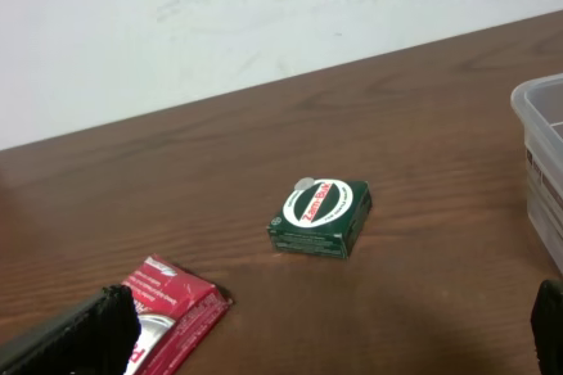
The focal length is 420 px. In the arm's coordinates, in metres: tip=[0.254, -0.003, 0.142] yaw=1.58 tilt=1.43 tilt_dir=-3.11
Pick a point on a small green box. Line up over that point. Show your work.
Small green box: pixel (316, 225)
Where the gripper would land: below the picture
Gap right in the picture ≈ -0.032 m
Gap up in the picture ≈ 0.167 m
Picture right, in the arm's axes = (cos(yaw), sin(yaw)) = (cos(1.58), sin(1.58)) = (-0.009, 1.000)
Picture up, in the arm's axes = (-sin(yaw), cos(yaw)) = (-1.000, -0.009)
Move = gap right * picture right + gap up * picture up = -0.032 * (-0.009, 1.000) + 0.167 * (-1.000, -0.009) = (-0.167, -0.034) m
Target = tip + move = (0.254, -0.003) + (-0.167, -0.034) = (0.087, -0.037) m
Length of the move = sqrt((-0.167)^2 + (-0.034)^2) = 0.170 m
Lined up already (within 0.02 m)? 0.170 >= 0.02, so no
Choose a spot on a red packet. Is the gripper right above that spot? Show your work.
Red packet: pixel (180, 302)
Where the gripper would land: below the picture
Gap right in the picture ≈ -0.121 m
Gap up in the picture ≈ 0.110 m
Picture right, in the arm's axes = (cos(yaw), sin(yaw)) = (cos(1.58), sin(1.58)) = (-0.009, 1.000)
Picture up, in the arm's axes = (-sin(yaw), cos(yaw)) = (-1.000, -0.009)
Move = gap right * picture right + gap up * picture up = -0.121 * (-0.009, 1.000) + 0.110 * (-1.000, -0.009) = (-0.109, -0.122) m
Target = tip + move = (0.254, -0.003) + (-0.109, -0.122) = (0.145, -0.125) m
Length of the move = sqrt((-0.109)^2 + (-0.122)^2) = 0.164 m
Lined up (within 0.02 m)? 0.164 >= 0.02, so no
